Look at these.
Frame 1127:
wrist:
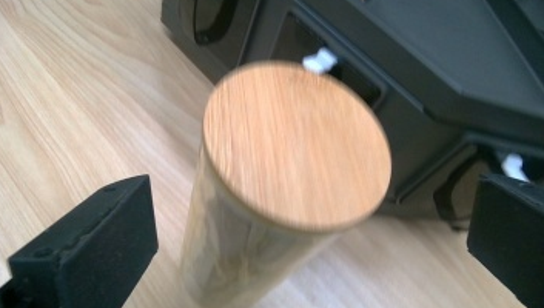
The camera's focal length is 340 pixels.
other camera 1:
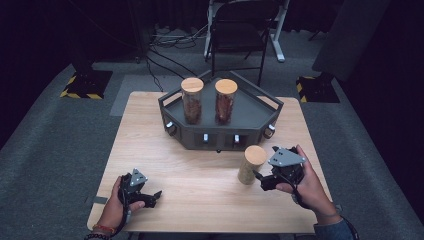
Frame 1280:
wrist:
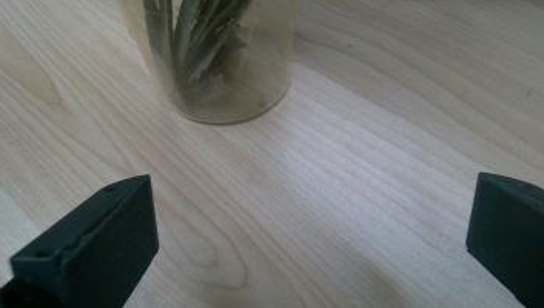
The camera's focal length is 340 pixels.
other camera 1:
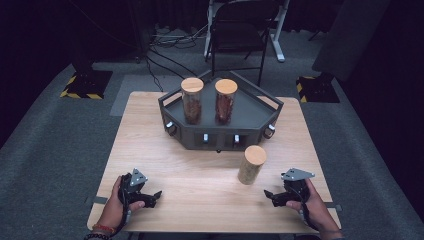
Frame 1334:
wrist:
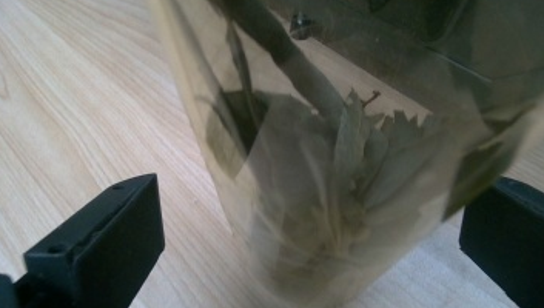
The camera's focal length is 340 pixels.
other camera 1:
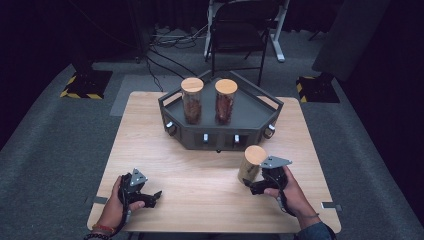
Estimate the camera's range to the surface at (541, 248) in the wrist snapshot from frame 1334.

Around 6.6 cm.

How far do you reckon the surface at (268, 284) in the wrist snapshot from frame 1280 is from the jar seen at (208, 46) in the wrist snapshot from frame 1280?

They're about 8.7 cm apart.

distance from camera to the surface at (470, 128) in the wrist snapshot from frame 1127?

I'd say 19.2 cm.

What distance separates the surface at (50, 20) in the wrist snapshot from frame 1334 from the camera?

Depth: 24.1 cm.

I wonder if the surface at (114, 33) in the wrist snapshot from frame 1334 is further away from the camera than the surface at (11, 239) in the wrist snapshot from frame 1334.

Yes.

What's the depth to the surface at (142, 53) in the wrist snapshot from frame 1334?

Depth: 22.0 cm.

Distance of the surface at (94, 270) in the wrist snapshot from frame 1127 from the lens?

The surface at (94, 270) in the wrist snapshot from frame 1127 sits about 6.4 cm away.

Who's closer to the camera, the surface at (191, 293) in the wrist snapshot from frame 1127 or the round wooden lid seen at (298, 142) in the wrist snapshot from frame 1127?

The round wooden lid seen at (298, 142) in the wrist snapshot from frame 1127 is closer.

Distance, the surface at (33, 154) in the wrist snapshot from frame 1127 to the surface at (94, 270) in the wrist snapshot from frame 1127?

My estimate is 22.8 cm.

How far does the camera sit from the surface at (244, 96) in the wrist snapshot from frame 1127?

Estimated at 12.2 cm.

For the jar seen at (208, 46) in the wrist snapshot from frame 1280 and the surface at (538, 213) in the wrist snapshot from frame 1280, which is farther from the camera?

The jar seen at (208, 46) in the wrist snapshot from frame 1280, I'd say.

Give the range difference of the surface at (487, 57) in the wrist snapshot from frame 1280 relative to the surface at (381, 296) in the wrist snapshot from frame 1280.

5.1 cm farther.

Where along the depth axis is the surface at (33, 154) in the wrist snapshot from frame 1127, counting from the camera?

The surface at (33, 154) in the wrist snapshot from frame 1127 sits about 24.4 cm away.

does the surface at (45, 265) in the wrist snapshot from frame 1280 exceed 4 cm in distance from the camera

Yes.

